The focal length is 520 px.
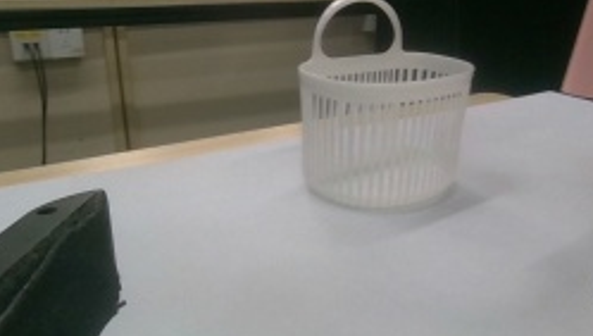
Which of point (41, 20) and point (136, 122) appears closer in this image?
point (41, 20)

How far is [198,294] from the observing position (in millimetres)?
277

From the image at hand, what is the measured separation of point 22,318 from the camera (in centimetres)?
6.4

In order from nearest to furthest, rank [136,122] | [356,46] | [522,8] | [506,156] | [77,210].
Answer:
[77,210] < [506,156] < [522,8] < [136,122] < [356,46]

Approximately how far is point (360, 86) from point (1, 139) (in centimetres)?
131.1

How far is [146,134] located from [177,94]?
155mm

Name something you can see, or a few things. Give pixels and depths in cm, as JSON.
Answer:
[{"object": "basket", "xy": [384, 134], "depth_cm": 34.2}]

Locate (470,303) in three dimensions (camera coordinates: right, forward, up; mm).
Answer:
(92, 270, -72)

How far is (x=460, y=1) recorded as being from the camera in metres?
1.538

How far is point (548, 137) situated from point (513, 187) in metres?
0.151

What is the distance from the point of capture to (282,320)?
10.12 inches

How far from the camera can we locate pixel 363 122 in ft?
1.120

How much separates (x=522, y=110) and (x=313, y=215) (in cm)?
37.1

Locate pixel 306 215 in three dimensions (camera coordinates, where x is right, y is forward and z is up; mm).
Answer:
(7, 361, -33)

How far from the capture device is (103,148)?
1.502 meters

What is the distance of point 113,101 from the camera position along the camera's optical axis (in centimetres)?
146.9

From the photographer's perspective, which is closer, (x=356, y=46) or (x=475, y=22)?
(x=475, y=22)

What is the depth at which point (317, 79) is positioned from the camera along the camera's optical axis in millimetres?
342
